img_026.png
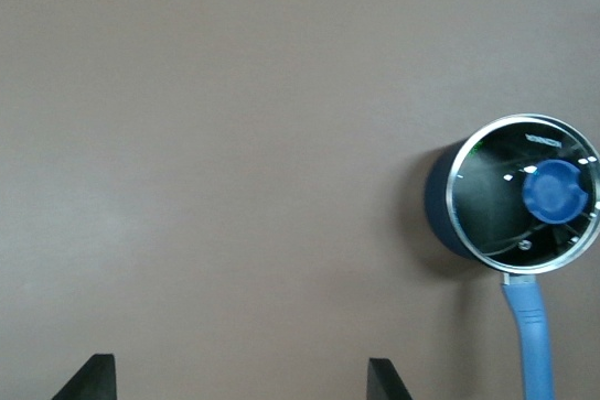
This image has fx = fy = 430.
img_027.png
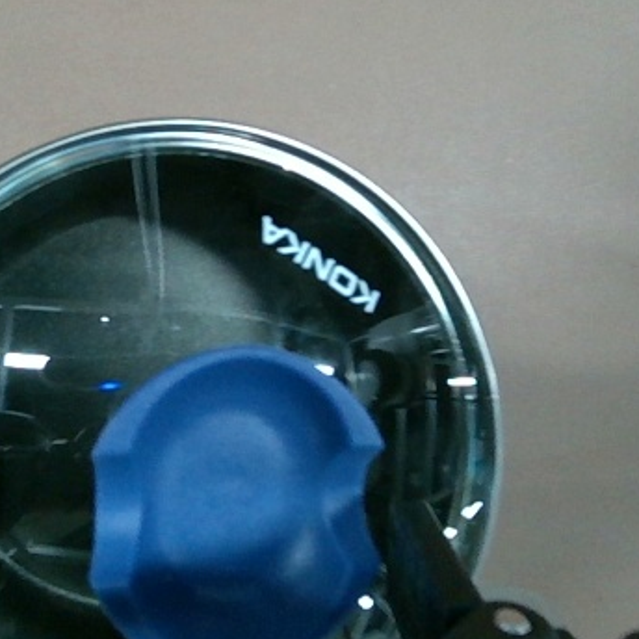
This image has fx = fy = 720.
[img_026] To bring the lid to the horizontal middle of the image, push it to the left.
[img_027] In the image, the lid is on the left.
